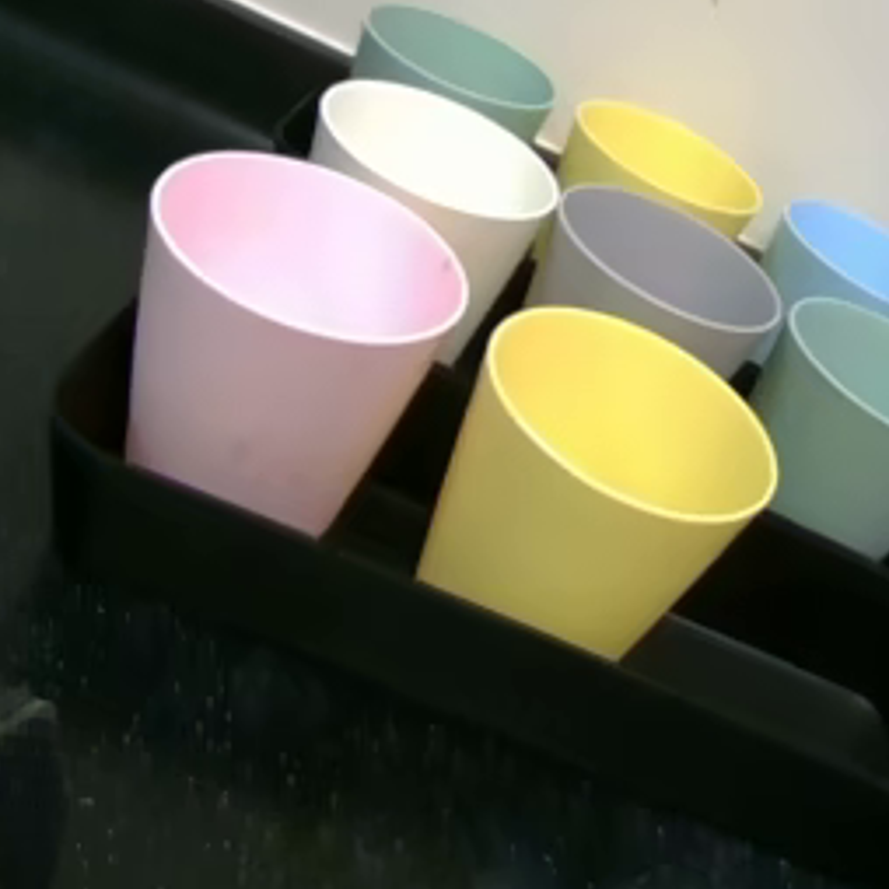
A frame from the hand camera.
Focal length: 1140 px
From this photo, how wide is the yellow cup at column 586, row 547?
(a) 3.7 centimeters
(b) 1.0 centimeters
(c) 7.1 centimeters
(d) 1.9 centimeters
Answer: c
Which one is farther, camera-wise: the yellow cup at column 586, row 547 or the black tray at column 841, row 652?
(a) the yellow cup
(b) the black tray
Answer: b
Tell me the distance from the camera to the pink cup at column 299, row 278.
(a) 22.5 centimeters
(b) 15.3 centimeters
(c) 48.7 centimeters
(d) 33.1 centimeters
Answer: d
